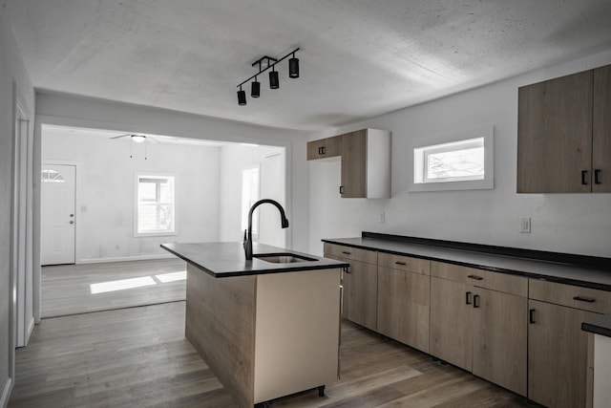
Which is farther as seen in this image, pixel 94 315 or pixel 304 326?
pixel 94 315

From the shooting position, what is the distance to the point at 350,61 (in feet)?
9.21

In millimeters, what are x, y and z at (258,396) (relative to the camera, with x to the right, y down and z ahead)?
(-285, 1157, 2275)

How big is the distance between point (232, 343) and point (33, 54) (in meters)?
2.54

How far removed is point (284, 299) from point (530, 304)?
1.53 meters

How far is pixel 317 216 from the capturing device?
5598mm

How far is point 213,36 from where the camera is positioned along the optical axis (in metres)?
2.39

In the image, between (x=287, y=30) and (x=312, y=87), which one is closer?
(x=287, y=30)

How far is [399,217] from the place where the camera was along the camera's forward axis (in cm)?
417

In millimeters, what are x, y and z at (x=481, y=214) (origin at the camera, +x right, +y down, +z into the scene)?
(1553, 93, 3328)

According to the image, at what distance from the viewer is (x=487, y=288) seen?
2.61 m

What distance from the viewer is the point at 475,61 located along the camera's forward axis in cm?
275

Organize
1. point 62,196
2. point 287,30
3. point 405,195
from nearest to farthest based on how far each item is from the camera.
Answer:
point 287,30, point 405,195, point 62,196

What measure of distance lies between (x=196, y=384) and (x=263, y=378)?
25.3 inches

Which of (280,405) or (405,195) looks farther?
(405,195)

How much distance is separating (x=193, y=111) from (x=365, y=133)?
201cm

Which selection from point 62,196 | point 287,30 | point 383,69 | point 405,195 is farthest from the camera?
point 62,196

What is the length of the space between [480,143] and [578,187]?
1.15 metres

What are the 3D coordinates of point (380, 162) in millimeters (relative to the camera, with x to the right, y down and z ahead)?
(835, -457, 4203)

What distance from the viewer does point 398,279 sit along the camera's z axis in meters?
3.33

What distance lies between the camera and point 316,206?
562 cm

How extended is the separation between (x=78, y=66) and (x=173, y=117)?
159 centimetres

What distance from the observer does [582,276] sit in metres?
2.23
